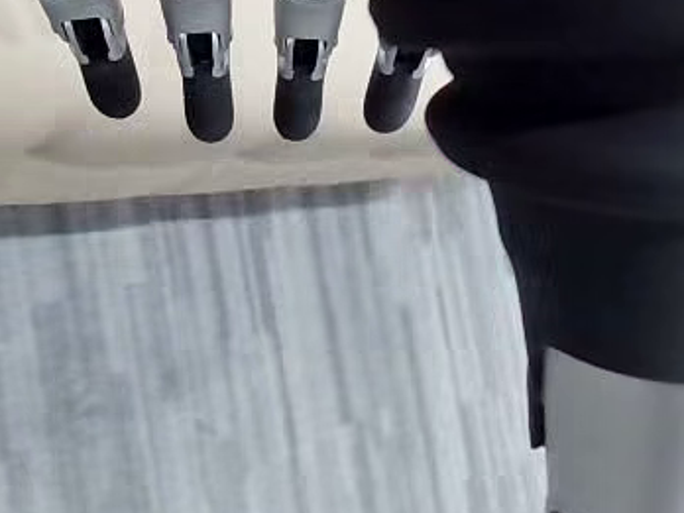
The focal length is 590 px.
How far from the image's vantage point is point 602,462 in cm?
7.4

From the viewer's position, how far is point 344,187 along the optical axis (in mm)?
901

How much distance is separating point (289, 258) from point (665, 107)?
78.5cm

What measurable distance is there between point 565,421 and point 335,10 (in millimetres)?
100

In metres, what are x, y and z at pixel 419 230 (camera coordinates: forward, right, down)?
(0.991, 0.128, -0.044)

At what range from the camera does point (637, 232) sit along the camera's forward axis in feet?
0.18

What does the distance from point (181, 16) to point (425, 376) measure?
2.912 ft

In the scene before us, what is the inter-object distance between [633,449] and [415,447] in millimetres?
919

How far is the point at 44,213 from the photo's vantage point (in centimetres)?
59.4

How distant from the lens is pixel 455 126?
0.06 meters

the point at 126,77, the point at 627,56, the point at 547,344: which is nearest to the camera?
the point at 627,56

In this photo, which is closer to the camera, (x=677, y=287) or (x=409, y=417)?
(x=677, y=287)

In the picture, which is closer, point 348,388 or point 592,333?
point 592,333

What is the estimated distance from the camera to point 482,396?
1.05 meters

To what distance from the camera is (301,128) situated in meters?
0.18

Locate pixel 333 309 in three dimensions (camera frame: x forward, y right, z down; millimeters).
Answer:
(870, -14, 75)

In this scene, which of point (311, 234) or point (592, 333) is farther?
point (311, 234)

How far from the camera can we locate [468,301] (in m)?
1.05

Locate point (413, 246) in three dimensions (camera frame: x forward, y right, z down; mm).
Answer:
(981, 117, -18)

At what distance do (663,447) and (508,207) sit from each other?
1.22 inches

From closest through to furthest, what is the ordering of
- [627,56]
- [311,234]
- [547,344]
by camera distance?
[627,56] → [547,344] → [311,234]

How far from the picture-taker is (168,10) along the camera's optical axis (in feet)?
0.45
